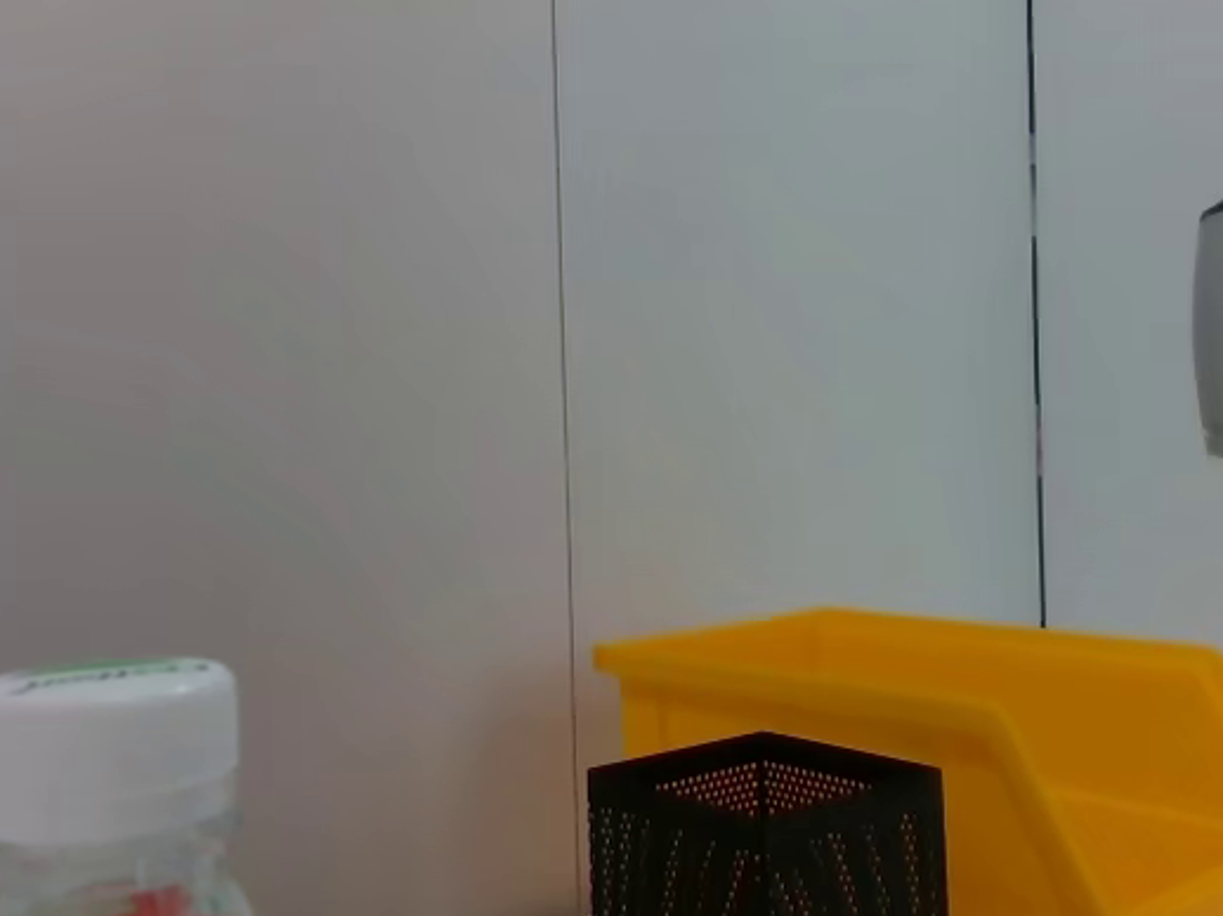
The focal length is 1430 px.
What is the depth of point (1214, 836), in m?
0.501
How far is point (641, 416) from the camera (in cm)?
65.0
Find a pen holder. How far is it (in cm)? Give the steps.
Location: (766, 869)
Opposite edges: (591, 865), (945, 865)
Size in the image = 945 - 591 = 354 px
True size ≈ 9.5 cm
Distance = focal length * true size / size in the image = 1430 * 9.5 / 354 = 38.4 cm
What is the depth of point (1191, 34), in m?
0.829
